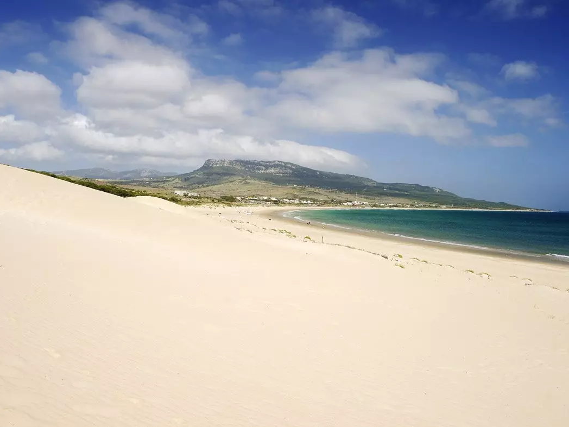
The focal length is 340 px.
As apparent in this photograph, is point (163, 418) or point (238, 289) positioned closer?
point (163, 418)

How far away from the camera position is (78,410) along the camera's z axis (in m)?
4.01

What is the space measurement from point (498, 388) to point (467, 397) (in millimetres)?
1119

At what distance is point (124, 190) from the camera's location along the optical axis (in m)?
59.2

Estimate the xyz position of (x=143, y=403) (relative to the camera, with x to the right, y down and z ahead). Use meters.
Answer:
(-1.90, 2.55, 4.53)

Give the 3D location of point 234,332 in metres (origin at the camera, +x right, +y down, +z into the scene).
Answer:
(-1.12, 2.68, 7.67)

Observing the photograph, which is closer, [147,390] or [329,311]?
[147,390]

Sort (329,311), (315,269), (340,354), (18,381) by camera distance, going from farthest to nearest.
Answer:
(315,269) → (329,311) → (340,354) → (18,381)

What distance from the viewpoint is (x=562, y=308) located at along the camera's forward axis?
14.5 m

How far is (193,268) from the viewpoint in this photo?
40.5ft

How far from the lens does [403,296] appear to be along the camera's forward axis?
514 inches

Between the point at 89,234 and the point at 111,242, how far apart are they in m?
1.29

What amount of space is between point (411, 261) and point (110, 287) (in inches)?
773

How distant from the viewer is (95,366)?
16.5 ft

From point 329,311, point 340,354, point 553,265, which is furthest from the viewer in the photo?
point 553,265

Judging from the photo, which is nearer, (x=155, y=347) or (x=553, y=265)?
(x=155, y=347)

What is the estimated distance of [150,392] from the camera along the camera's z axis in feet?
15.8

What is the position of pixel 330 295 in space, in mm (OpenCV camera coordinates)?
(1550, 2815, 11812)

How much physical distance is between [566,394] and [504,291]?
9.73 meters

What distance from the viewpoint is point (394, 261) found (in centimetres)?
2063

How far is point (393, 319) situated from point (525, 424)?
436 centimetres

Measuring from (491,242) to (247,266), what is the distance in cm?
4358

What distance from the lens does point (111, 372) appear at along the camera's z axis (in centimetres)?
500
